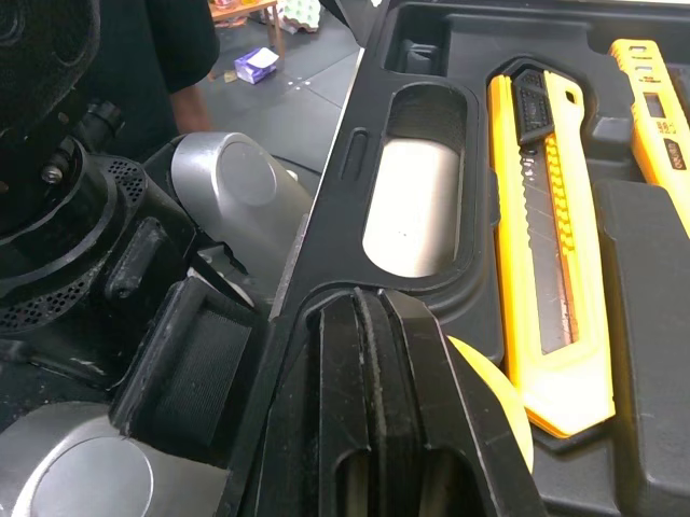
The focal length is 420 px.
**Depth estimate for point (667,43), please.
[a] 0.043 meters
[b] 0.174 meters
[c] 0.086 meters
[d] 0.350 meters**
b

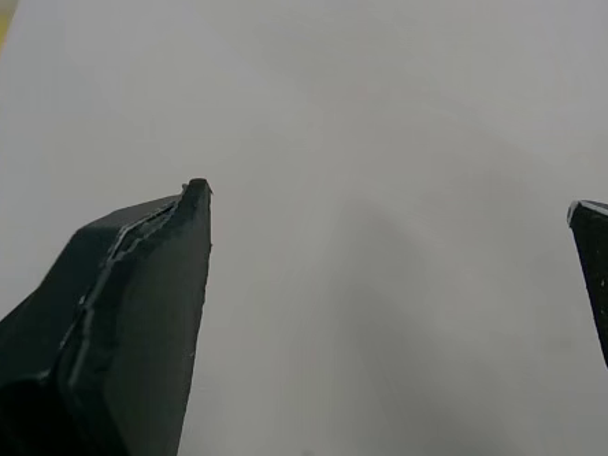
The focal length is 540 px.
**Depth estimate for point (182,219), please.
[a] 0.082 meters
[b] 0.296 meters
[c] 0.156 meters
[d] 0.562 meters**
a

